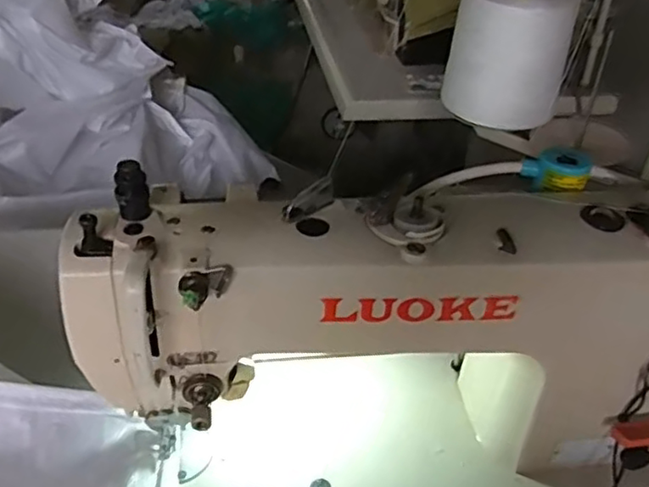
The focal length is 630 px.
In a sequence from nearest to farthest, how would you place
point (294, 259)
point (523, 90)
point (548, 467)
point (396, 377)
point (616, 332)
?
point (294, 259), point (616, 332), point (548, 467), point (396, 377), point (523, 90)

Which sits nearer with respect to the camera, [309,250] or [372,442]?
[309,250]

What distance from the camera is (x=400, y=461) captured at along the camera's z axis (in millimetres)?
517

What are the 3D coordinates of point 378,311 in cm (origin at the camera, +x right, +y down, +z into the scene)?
(3.5, 4.3, 39.6)

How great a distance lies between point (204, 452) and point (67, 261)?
221 mm

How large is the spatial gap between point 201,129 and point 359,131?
3.763 ft

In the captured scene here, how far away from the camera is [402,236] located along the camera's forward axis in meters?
0.40

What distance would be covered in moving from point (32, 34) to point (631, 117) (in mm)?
1085

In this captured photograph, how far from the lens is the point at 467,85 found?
33.81 inches

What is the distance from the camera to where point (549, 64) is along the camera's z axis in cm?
79.3

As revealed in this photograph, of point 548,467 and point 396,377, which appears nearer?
point 548,467

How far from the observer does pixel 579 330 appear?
431 millimetres

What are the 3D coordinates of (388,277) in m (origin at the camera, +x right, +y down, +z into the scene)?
(0.040, 0.021, 0.387)

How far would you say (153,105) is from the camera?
1.38 meters

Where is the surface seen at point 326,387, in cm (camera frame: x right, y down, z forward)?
(0.2, 13.1, 57.0)

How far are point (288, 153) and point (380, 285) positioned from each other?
2266 mm

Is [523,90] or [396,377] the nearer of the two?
[396,377]

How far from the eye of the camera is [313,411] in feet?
1.81

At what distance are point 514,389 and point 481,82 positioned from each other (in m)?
0.49

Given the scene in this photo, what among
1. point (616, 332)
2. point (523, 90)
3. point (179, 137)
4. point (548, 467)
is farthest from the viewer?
point (179, 137)

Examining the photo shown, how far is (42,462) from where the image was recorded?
1.552 feet

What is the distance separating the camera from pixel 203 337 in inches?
15.42

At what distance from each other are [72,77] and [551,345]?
3.466 feet
